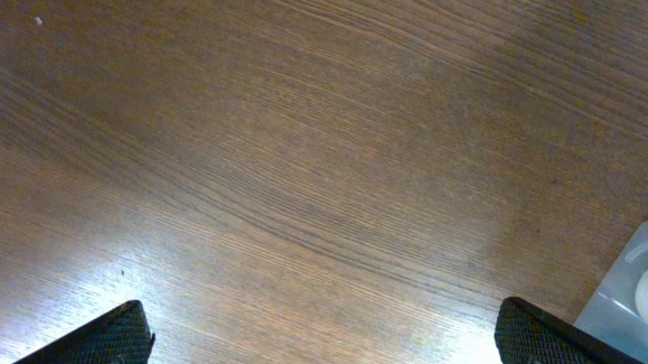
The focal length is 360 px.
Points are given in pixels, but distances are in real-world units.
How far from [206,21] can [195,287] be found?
0.677 feet

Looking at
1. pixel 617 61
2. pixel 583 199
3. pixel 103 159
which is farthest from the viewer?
pixel 103 159

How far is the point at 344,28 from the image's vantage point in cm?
24.9

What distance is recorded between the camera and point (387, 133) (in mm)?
261

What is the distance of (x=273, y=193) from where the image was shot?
0.278 meters

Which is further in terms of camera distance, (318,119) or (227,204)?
(227,204)

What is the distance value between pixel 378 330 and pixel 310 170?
143 mm

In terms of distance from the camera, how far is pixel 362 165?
0.878 feet

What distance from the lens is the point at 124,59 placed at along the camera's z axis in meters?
0.267

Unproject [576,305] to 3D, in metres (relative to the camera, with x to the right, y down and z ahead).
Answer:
(0.196, 0.095, 0.275)

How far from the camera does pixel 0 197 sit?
0.301m

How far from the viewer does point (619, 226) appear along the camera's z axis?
10.22 inches

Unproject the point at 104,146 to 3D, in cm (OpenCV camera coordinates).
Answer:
(-17.1, -2.8, 28.3)

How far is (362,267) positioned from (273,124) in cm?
12.8

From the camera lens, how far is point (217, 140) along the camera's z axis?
27.3 centimetres

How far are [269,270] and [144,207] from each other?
0.111 meters

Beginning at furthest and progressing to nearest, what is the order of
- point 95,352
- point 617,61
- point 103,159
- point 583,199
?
point 103,159 → point 583,199 → point 617,61 → point 95,352

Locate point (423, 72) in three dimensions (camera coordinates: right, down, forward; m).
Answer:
(0.068, -0.075, 0.250)

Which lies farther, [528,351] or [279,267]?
[279,267]

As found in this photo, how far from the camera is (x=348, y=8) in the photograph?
0.246 m

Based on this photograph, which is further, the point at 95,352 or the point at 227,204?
the point at 227,204

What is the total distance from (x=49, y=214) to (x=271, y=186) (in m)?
0.190

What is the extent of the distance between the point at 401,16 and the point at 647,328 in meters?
0.303
